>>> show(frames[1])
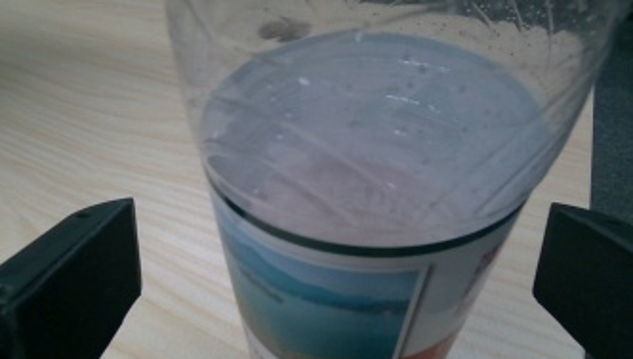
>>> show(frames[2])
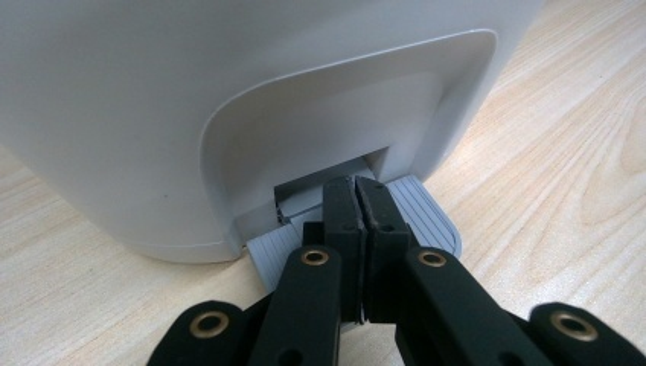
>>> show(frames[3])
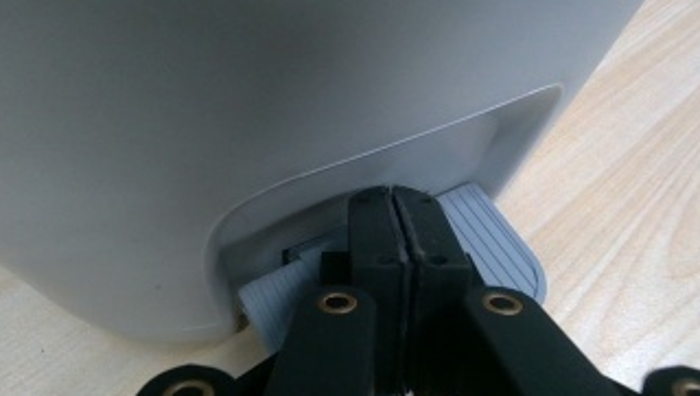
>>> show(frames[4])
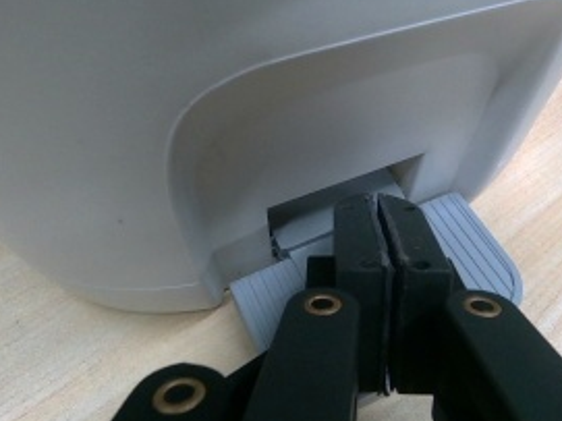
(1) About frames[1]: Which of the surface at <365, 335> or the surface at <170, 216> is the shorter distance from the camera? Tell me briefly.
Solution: The surface at <365, 335> is closer.
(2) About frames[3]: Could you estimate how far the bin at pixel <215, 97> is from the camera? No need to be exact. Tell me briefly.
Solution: 2 in, roughly.
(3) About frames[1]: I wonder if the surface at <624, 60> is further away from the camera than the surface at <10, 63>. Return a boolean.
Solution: True
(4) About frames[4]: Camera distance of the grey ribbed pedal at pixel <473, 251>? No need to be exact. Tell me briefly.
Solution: It's about 4 in away.
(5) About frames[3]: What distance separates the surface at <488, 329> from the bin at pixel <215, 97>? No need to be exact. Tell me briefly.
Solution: Around 2 in, point to point.
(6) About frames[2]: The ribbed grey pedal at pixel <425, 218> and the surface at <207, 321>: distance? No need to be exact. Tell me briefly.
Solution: Close to 3 in.
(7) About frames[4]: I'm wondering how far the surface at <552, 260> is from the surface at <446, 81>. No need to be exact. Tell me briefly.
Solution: Roughly 3 in in a straight line.
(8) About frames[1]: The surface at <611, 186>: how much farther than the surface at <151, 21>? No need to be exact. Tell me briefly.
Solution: by 33 in
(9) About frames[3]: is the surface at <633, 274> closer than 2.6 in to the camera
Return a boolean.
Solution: False
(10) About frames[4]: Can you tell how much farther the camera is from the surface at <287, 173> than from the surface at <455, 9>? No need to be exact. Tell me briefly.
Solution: Roughly 1 in.
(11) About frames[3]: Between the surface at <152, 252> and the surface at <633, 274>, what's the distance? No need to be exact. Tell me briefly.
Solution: It comes to 6 in.
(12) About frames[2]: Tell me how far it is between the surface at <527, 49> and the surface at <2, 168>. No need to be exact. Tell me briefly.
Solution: It's about 11 in.
